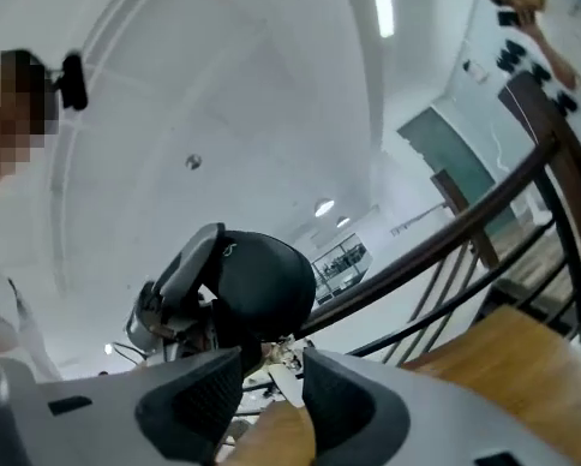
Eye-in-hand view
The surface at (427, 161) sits 8 feet from the camera.
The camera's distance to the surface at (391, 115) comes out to 9 feet.
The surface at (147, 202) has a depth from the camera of 8 feet.
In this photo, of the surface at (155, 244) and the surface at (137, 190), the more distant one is the surface at (155, 244).
